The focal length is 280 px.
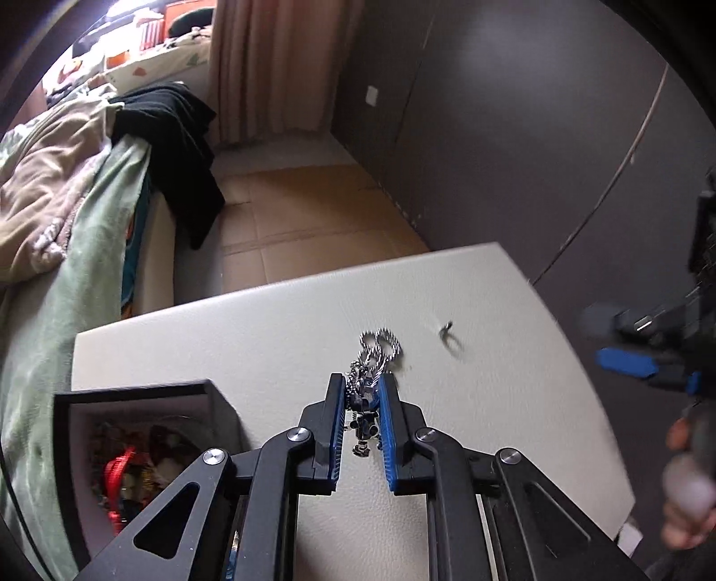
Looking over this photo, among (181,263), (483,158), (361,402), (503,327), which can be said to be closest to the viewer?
(361,402)

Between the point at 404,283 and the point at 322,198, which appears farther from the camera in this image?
the point at 322,198

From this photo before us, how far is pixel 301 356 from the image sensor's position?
0.177 m

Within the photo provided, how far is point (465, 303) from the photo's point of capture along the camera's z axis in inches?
8.97

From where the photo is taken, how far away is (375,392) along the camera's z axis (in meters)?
0.120

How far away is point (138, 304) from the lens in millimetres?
344

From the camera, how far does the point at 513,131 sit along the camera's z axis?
0.489m

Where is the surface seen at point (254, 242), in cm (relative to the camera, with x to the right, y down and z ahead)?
(-33.7, -21.8, 82.0)

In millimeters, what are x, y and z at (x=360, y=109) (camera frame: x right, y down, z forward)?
(2, -960, 1056)

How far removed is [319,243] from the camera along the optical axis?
33.95 inches

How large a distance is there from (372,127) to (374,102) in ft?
0.405

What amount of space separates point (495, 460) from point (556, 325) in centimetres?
23.1

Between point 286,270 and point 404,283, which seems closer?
point 404,283

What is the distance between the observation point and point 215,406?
0.098 m

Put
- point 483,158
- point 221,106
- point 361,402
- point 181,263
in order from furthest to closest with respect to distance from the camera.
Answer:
1. point 221,106
2. point 181,263
3. point 483,158
4. point 361,402

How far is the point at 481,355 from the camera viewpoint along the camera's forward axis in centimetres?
20.2

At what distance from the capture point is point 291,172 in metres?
1.086

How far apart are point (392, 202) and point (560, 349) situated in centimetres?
97.7

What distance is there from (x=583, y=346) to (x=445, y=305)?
1.683ft

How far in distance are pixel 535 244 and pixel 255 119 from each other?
1.366 metres

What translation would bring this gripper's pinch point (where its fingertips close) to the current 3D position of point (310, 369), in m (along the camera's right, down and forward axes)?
(-0.032, 0.003, 0.043)

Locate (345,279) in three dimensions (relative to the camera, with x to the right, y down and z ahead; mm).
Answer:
(-11, -24, 219)

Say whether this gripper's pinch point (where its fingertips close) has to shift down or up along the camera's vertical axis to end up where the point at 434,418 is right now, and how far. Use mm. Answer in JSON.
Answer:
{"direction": "down", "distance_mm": 37}

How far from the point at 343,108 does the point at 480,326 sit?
4.849 feet

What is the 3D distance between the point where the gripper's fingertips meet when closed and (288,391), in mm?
56

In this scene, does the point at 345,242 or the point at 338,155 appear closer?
the point at 345,242

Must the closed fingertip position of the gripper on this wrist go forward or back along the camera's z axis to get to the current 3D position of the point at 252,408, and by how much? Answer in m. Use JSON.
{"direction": "forward", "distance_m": 0.021}
